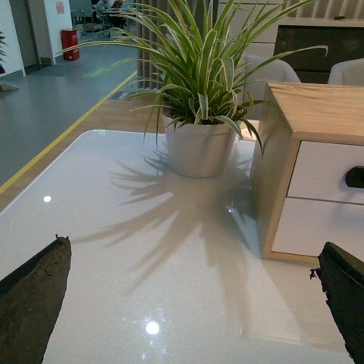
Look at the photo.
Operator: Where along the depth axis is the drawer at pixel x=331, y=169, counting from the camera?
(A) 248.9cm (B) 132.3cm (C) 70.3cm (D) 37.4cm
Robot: (D)
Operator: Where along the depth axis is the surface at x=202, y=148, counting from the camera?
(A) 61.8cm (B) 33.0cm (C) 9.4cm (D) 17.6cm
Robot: (A)
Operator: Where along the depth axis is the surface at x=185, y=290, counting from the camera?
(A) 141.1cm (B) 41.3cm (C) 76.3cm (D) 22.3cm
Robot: (B)
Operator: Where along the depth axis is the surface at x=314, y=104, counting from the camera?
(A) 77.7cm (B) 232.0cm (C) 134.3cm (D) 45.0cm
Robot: (D)
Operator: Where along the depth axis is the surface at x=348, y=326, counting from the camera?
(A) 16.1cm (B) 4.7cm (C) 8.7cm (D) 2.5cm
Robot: (C)
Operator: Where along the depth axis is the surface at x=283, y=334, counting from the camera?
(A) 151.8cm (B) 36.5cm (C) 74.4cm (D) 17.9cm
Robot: (B)
